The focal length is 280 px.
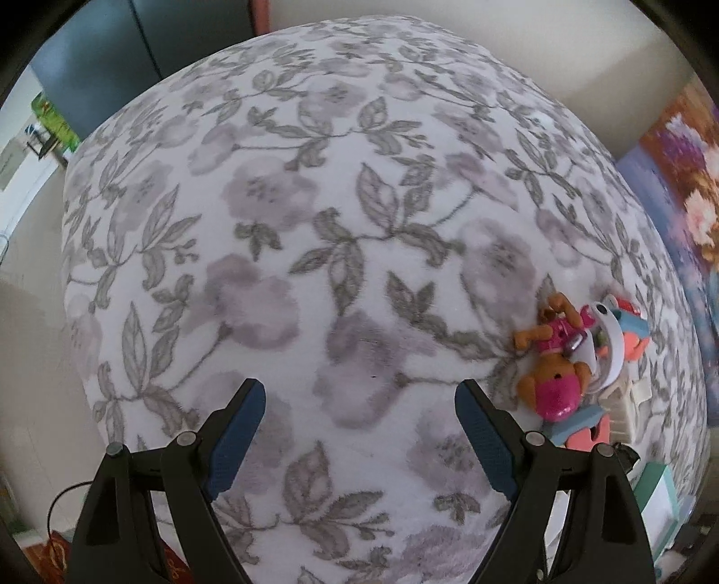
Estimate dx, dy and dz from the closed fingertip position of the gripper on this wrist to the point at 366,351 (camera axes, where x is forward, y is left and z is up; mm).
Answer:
(19, -4, 11)

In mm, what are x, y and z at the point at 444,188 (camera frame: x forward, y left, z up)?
(180, -62, 87)

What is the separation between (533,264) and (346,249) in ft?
0.44

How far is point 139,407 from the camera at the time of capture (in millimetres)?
130

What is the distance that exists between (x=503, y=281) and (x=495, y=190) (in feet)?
0.26

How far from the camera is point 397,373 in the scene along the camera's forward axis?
0.15 metres

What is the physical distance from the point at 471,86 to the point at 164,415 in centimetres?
43.4

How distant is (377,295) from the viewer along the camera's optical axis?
158mm

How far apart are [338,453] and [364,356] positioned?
5.6cm

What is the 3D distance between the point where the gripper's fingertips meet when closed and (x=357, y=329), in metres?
0.03

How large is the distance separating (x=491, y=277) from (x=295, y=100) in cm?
23.2

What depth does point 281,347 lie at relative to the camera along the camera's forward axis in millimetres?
147

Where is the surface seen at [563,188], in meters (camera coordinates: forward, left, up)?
(0.198, -0.203, 0.119)

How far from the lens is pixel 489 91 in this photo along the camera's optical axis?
0.23 m

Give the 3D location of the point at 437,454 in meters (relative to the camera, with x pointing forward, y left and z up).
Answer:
(0.138, -0.046, -0.083)

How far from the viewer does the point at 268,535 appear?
118 millimetres

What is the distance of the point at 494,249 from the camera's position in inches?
6.74

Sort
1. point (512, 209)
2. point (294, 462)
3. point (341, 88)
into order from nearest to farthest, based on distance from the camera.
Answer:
point (294, 462), point (512, 209), point (341, 88)

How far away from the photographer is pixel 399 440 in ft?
0.46

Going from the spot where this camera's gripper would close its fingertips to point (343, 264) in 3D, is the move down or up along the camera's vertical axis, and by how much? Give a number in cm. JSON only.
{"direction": "up", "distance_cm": 6.1}

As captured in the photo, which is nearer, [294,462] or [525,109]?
[294,462]

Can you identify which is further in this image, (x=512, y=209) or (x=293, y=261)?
(x=512, y=209)

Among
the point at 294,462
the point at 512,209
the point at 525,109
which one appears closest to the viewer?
the point at 294,462

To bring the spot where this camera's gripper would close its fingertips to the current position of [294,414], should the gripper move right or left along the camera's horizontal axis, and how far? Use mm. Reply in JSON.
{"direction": "left", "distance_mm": 35}

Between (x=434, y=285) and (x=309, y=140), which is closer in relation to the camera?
(x=434, y=285)

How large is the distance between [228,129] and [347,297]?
0.629 ft

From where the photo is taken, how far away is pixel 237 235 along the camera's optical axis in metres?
0.16
